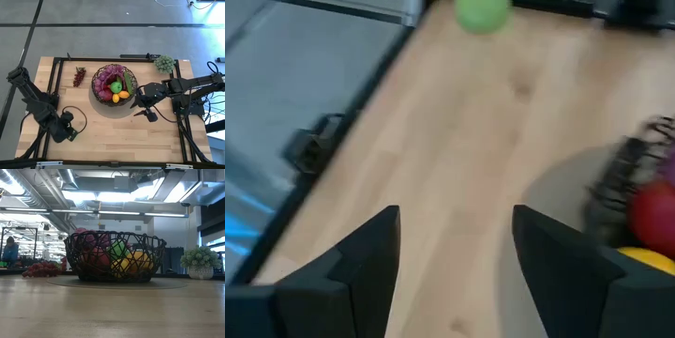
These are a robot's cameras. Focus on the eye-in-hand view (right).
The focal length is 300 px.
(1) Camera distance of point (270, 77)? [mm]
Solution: Looks like 1620 millimetres.
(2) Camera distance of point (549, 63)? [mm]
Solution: Looks like 492 millimetres.
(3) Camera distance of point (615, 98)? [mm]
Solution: Looks like 452 millimetres.
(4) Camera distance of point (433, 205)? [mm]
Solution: Looks like 380 millimetres.
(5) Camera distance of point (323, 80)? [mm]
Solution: Looks like 1576 millimetres.
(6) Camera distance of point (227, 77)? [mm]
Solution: Looks like 1640 millimetres.
